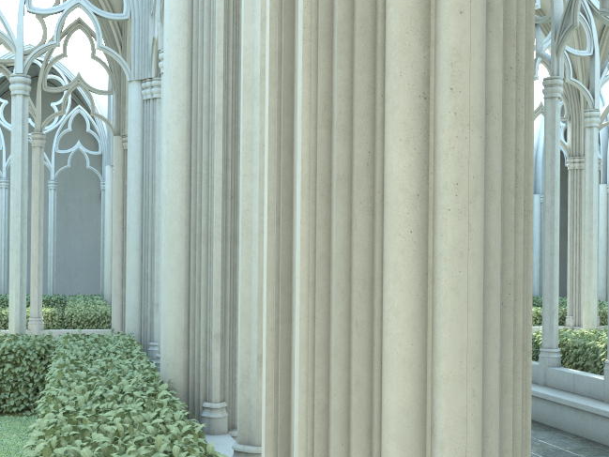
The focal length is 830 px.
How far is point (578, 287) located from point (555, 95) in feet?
26.4

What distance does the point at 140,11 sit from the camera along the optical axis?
10.4 m

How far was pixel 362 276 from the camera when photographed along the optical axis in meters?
2.20

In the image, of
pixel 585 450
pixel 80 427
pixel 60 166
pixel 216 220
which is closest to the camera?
pixel 80 427

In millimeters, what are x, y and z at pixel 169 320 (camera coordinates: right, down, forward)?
(-965, 657, 5893)

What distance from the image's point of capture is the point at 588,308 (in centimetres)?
1210

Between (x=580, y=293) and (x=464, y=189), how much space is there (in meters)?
16.1

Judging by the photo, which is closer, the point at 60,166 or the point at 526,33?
the point at 526,33

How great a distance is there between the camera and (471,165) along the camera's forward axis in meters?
2.09

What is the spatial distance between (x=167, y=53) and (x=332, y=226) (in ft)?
13.5

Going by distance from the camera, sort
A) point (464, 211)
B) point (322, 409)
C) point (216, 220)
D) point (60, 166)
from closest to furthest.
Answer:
point (464, 211), point (322, 409), point (216, 220), point (60, 166)

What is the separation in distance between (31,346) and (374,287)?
7737 mm

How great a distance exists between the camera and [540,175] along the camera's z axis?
2604 cm

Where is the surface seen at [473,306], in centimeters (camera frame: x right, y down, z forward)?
(42, 19, 207)

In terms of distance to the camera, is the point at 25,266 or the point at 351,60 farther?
the point at 25,266

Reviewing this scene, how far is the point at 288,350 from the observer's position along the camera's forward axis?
2635 mm

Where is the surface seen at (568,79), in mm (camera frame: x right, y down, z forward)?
(3758, -2123, 12106)

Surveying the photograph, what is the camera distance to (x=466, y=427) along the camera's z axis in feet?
6.74

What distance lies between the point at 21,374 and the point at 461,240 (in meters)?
7.93

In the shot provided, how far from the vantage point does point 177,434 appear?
3.95 metres

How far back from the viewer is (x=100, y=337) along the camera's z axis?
9.64m

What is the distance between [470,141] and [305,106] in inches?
18.5

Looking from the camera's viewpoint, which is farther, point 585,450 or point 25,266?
point 25,266
